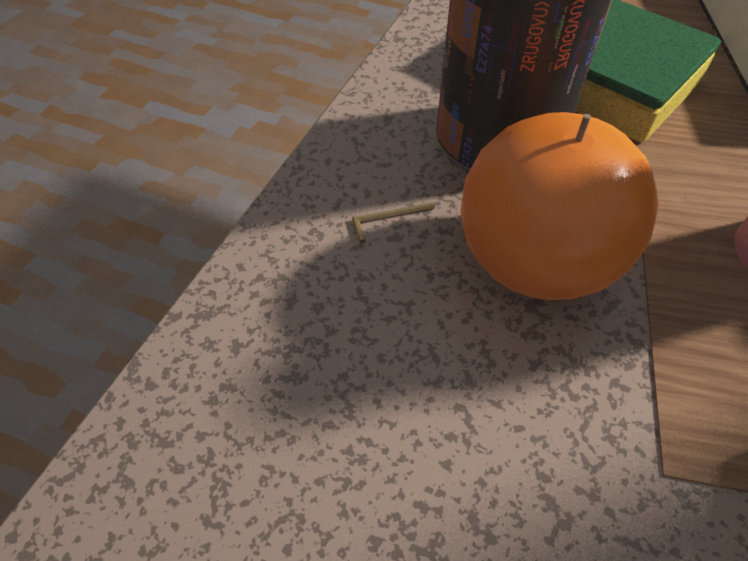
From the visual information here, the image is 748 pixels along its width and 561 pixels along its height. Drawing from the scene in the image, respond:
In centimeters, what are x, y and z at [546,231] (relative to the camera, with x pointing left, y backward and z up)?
(-5.9, -20.1, 1.7)

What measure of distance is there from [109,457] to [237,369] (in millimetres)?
53

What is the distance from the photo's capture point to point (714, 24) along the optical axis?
37.3 centimetres

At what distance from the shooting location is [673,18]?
1.243ft

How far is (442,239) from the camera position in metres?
0.268

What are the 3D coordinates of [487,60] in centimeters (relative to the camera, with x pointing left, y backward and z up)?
(-4.7, -24.2, 9.1)

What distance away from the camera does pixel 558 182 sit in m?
0.199

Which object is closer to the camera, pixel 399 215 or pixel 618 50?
pixel 399 215

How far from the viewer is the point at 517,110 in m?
0.255

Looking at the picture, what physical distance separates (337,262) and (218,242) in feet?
3.360

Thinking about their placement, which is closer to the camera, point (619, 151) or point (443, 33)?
point (619, 151)

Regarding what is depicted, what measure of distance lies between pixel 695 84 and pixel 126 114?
1451mm

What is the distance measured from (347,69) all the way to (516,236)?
151.5cm

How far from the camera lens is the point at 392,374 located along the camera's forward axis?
22.7 cm

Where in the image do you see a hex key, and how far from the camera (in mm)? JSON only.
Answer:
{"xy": [386, 215], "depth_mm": 274}

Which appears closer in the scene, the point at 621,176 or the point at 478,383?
the point at 621,176

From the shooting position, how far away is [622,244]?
20.3 cm

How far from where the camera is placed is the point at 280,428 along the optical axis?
0.214 m
